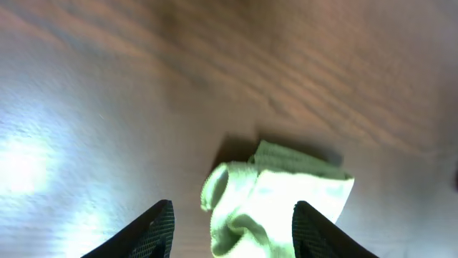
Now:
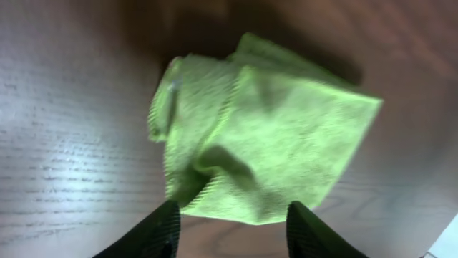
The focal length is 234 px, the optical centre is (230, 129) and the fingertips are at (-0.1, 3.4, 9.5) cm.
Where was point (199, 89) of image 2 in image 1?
[237, 182]
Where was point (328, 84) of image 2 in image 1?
[315, 175]
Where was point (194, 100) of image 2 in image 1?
[233, 188]
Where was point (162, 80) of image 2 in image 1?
[212, 174]
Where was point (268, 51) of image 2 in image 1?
[275, 151]
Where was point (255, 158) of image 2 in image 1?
[268, 222]
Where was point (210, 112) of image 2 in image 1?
[242, 195]
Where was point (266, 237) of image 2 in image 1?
out of view
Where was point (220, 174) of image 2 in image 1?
[245, 232]
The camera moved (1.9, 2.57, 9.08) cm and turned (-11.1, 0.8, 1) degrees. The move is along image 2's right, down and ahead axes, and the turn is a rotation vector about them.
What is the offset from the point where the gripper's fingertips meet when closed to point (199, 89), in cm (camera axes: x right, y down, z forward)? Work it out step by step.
Same point in image 1: (237, 182)
Lens distortion: small
Corrected for the turn = (237, 182) rotated by (11.1, -0.8, -1) degrees = (234, 136)
Parallax in y = 136 - 89 = 47 px
Pixels from centre = 136 - 129 = 7 px
Depth = (focal length · move down - pixels from centre · move ahead) / parallax = (234 · 2.57 - 7 · 9.08) / 47 = (601.38 - 63.56) / 47 = 537.82 / 47 = 11.4 cm
Right of the camera = (x - centre x) · depth / focal length = (199 - 230) · 11.4 / 234 = -1.5 cm
Down from the camera = (y - centre y) · depth / focal length = (89 - 129) · 11.4 / 234 = -1.9 cm
Offset = (right, down, depth) - fingertips = (-1.5, -1.9, 11.4) - (-0.1, 3.4, 9.5) = (-1.4, -5.3, 1.9) cm
Between the fingers? no
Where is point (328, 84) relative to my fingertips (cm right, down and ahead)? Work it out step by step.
Same point in image 1: (315, 175)
Lens distortion: small
Corrected for the turn = (315, 175) rotated by (11.1, -0.8, -1) degrees = (310, 128)
Parallax in y = 128 - 84 = 44 px
Pixels from centre = 128 - 129 = -1 px
Depth = (focal length · move down - pixels from centre · move ahead) / parallax = (234 · 2.57 - (-1) · 9.08) / 44 = (601.38 - (-9.08)) / 44 = 610.46 / 44 = 13.9 cm
Right of the camera = (x - centre x) · depth / focal length = (328 - 230) · 13.9 / 234 = 5.8 cm
Down from the camera = (y - centre y) · depth / focal length = (84 - 129) · 13.9 / 234 = -2.7 cm
Offset = (right, down, depth) - fingertips = (5.8, -2.7, 13.9) - (-0.1, 3.4, 9.5) = (5.9, -6.1, 4.4) cm
Between the fingers? no
